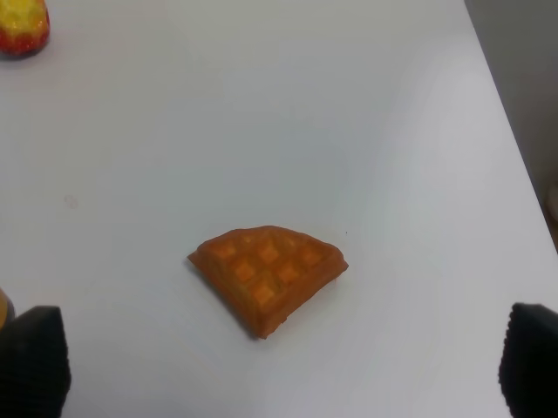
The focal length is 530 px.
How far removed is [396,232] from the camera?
432 millimetres

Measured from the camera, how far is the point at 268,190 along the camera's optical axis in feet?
1.484

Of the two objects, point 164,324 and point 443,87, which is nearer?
point 164,324

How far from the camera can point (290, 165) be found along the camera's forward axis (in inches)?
18.52

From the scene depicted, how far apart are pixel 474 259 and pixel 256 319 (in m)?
0.182

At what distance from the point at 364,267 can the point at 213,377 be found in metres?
0.140

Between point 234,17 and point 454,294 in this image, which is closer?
point 454,294

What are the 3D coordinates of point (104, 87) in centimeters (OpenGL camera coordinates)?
(-17.2, 12.0, -52.2)

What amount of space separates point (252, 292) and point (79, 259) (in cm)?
14.2

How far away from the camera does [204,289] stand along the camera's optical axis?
1.293ft

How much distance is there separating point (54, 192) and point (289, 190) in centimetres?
19.4

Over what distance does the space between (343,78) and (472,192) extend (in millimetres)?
176

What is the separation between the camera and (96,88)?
20.52 inches

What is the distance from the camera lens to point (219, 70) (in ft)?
1.783

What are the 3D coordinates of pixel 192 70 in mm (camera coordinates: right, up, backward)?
(-90, 142, -542)

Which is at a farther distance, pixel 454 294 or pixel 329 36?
pixel 329 36

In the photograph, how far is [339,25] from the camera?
1.955 ft

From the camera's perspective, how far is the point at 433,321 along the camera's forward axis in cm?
38.7

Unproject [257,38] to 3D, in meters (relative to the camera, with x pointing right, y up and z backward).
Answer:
(-0.025, 0.186, -0.578)

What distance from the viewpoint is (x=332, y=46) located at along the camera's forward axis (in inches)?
22.59

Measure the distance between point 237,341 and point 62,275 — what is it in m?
0.142
